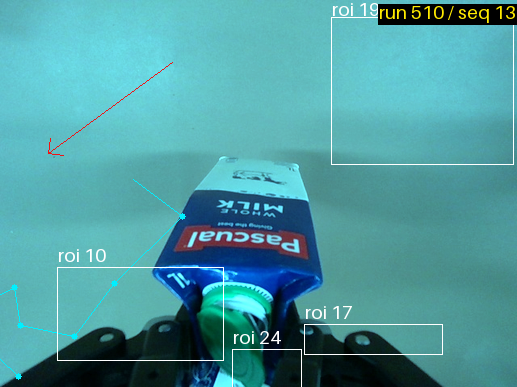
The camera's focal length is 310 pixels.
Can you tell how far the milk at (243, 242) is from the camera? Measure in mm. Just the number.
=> 132
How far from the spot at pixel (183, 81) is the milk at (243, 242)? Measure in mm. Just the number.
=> 364
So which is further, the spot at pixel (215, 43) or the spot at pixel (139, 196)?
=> spot at pixel (139, 196)
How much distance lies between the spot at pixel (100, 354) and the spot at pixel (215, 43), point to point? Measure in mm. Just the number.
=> 408
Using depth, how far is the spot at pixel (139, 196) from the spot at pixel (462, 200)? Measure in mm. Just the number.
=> 508
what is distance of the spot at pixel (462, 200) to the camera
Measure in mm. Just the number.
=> 488
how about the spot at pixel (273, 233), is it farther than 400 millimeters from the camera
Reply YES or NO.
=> NO
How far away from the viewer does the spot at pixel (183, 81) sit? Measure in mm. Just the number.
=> 432
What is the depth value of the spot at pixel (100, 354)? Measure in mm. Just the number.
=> 100
